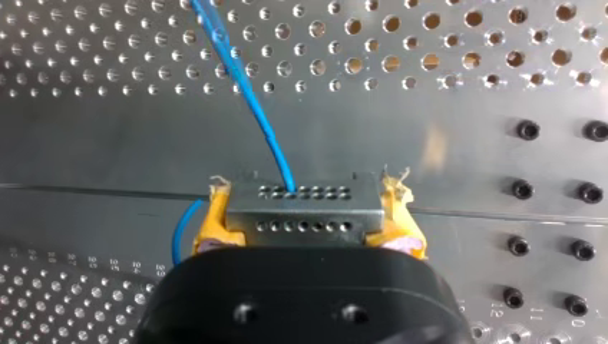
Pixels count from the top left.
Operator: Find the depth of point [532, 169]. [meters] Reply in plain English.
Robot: Point [532, 169] appears at a camera distance of 0.219 m.
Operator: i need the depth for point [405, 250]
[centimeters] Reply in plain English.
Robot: From the lens, point [405, 250] is about 11.8 cm away.
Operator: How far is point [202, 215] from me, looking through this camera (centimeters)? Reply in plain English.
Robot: Looking through the camera, point [202, 215] is about 28.6 cm away.
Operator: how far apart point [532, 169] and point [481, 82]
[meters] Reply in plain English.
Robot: The vector from point [532, 169] to point [481, 82] has a length of 0.052 m.
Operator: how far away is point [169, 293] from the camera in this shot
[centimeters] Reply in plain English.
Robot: Point [169, 293] sits 7.9 cm from the camera.
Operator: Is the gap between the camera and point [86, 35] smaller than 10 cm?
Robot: no
